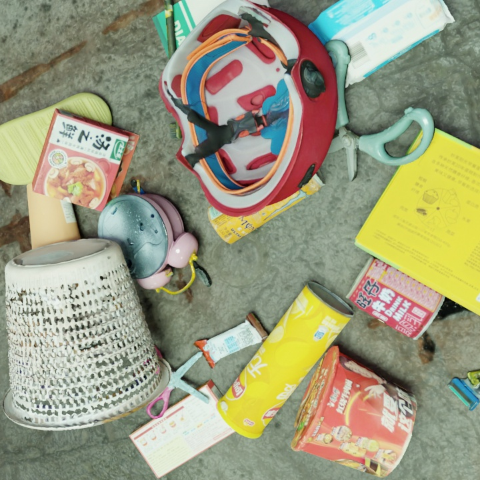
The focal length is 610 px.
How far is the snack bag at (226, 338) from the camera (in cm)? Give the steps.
Edge pixels: (203, 355), (261, 324)
Real size across the line of sight: about 9.1 cm
Size in the image = sqrt((261 - 203)^2 + (355 - 324)^2) = 66 px
Distance from the camera = focal length * real size / size in the image = 610 * 9.1 / 66 = 84.1 cm
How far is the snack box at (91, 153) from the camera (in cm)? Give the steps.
Edge pixels: (42, 148), (126, 175)
Real size across the line of sight: about 12.1 cm
Size in the image = sqrt((126 - 42)^2 + (175 - 148)^2) = 88 px
Distance from the camera = focal length * real size / size in the image = 610 * 12.1 / 88 = 83.9 cm
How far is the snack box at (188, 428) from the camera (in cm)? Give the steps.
Edge pixels: (134, 444), (216, 388)
Real size across the line of sight: about 14.4 cm
Size in the image = sqrt((216 - 134)^2 + (444 - 388)^2) = 99 px
Distance from the camera = focal length * real size / size in the image = 610 * 14.4 / 99 = 88.7 cm
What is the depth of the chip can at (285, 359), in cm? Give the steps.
Edge pixels: (334, 293), (232, 428)
Real size across the line of sight: about 22.0 cm
Size in the image = sqrt((334 - 232)^2 + (428 - 293)^2) = 169 px
Distance from the camera = focal length * real size / size in the image = 610 * 22.0 / 169 = 79.4 cm
